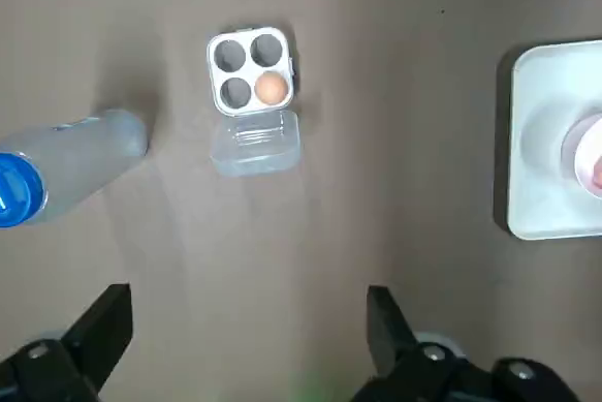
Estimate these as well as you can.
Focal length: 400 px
The gripper's remaining advance to be level with the egg box at pixel x=243, y=55 is 38.1 cm.
The gripper's remaining advance to be level with the egg holder at pixel x=256, y=141 is 37.6 cm.
The gripper's remaining advance to be level with the bottle is 18.5 cm.
